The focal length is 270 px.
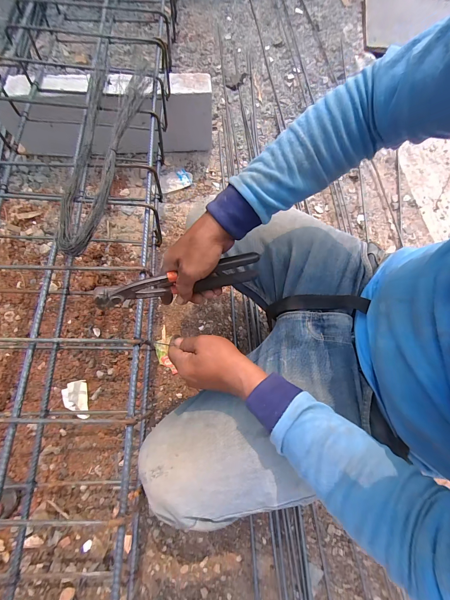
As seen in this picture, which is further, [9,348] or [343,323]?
[9,348]

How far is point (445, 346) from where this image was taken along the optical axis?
0.845ft

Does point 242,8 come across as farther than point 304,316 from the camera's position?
Yes

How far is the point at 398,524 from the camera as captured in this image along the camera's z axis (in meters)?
0.22

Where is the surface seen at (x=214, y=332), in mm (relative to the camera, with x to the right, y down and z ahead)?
(-28, 84, 712)

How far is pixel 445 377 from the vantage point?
0.26m

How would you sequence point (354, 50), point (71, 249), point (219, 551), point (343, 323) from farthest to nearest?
point (354, 50)
point (219, 551)
point (71, 249)
point (343, 323)

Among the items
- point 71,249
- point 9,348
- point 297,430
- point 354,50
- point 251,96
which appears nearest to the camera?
point 297,430

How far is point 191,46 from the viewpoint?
1.14 m

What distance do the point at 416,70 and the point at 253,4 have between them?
5.100 ft

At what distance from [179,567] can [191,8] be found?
196.2 cm

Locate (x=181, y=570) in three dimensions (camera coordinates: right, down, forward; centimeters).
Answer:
(-8.6, 52.8, 53.5)

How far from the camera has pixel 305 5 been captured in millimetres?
1256

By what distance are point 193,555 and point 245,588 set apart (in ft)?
0.38

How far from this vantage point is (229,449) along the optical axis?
350mm

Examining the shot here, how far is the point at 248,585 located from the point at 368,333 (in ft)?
1.84

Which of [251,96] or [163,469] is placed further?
[251,96]

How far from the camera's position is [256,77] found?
105.7cm

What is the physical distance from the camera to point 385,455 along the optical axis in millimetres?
265

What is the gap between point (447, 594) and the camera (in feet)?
0.61

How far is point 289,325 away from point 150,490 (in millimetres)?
298

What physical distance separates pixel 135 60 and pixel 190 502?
1469 millimetres

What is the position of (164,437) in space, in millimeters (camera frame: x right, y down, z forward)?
(-86, 195, 389)
